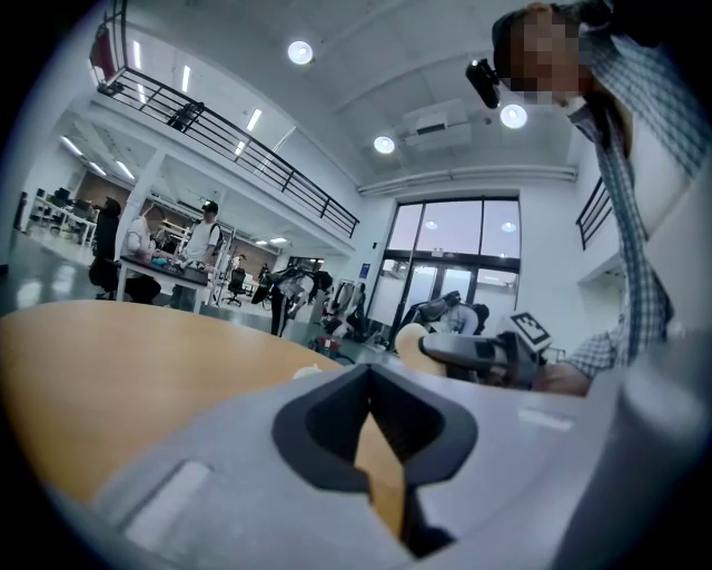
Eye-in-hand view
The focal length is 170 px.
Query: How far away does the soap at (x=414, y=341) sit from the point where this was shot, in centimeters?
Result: 18.6
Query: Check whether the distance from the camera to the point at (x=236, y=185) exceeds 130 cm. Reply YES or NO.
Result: YES
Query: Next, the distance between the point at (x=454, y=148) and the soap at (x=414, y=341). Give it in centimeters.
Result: 553.6
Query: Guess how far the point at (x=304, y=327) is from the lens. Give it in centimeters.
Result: 394.7
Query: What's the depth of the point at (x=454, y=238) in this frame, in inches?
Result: 152.6
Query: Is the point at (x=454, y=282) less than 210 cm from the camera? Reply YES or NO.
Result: NO
